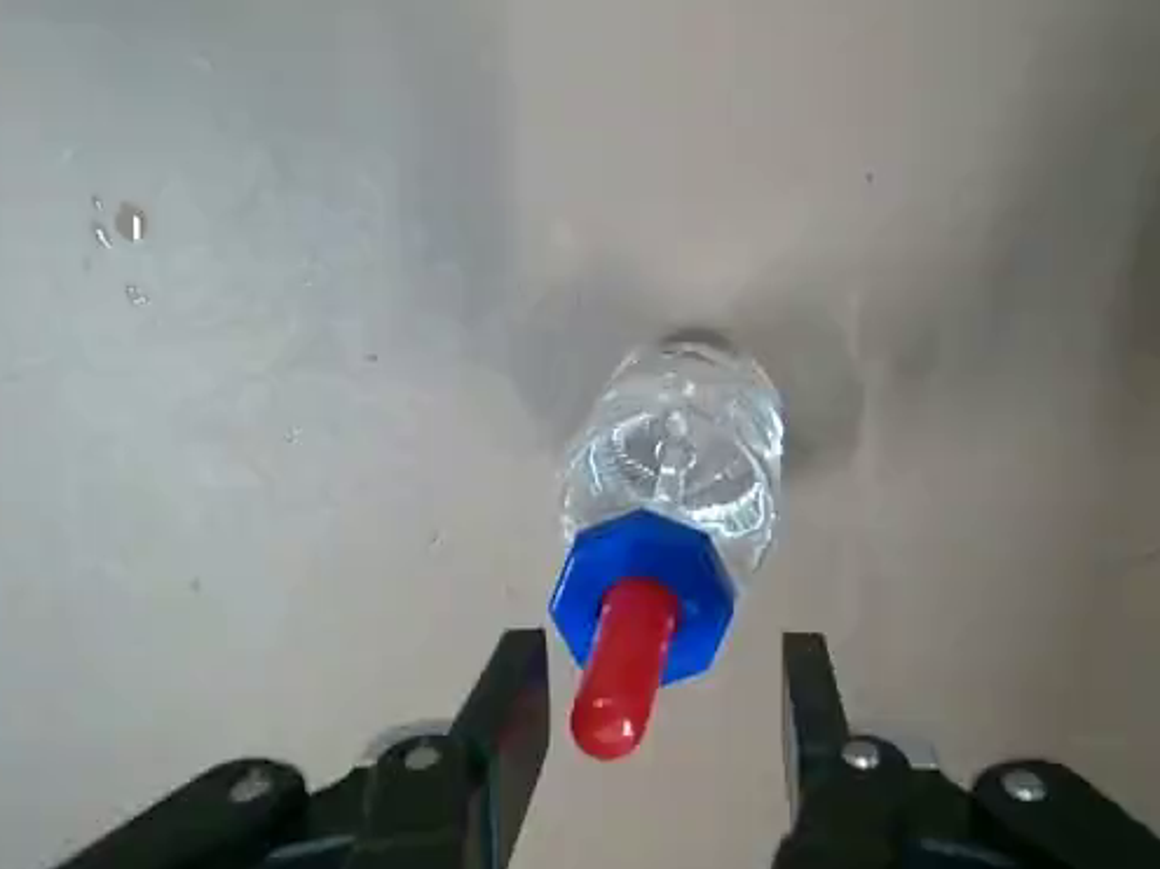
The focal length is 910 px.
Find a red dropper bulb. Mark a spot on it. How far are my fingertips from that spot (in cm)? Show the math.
Where the fingertips would meet: at (668, 673), depth ≈ 15.6 cm
Red dropper bulb: at (638, 610), depth ≈ 16.8 cm
Forward = object depth − fingertip depth = 16.8 − 15.6 = 1.2 cm
Right of the fingertips ≈ -0.6 cm
Down from the fingertips ≈ -0.7 cm
Total distance = √(forward² + right² + down²) = √(1.2² + (-0.6)² + (-0.7)²) = 1.5 cm
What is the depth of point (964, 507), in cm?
27.8
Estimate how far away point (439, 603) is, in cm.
30.1
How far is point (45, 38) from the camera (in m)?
0.26
